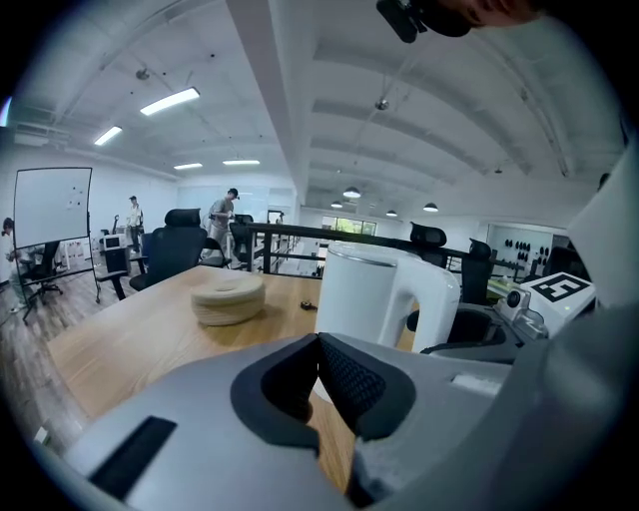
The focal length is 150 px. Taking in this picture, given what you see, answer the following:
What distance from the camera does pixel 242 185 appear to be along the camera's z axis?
15.742 ft

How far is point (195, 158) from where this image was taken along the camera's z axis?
12.995 ft

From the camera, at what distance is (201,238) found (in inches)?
39.15

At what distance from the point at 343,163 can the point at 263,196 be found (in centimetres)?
304.8

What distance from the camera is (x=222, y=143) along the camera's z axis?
3.510 m

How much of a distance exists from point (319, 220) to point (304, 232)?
5094mm

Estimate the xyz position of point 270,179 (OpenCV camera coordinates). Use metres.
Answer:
(-1.740, -2.692, 4.852)

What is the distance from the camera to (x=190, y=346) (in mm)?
244

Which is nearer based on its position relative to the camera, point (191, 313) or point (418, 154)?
point (191, 313)

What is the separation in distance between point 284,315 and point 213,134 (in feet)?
17.249

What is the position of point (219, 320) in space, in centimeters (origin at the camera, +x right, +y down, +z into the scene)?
(-26.4, 17.4, 33.5)

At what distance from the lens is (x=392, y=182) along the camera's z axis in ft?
16.536

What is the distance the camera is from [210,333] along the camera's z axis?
30.3cm

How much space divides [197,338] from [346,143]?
4771 mm

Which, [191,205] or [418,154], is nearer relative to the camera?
[418,154]

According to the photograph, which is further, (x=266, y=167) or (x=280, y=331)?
(x=266, y=167)

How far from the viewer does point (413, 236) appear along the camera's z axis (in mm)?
1009
